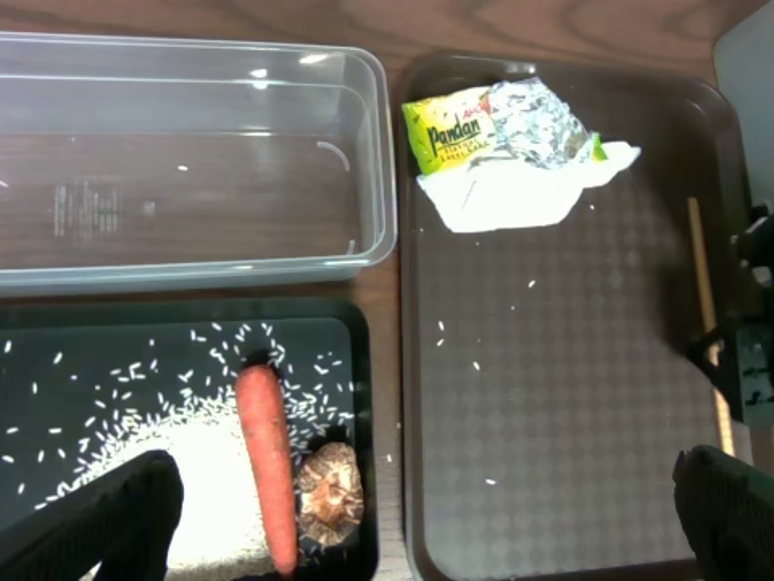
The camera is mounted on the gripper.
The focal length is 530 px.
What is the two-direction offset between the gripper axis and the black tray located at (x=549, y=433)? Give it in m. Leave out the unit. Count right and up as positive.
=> [+0.089, -0.194]
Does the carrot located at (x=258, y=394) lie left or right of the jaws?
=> left
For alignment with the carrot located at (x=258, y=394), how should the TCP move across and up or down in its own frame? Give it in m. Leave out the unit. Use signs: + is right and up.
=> [-0.108, -0.132]
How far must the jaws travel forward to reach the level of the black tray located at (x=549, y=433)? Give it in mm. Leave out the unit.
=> 233
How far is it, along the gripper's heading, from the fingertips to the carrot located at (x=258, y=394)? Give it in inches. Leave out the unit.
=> 7.8
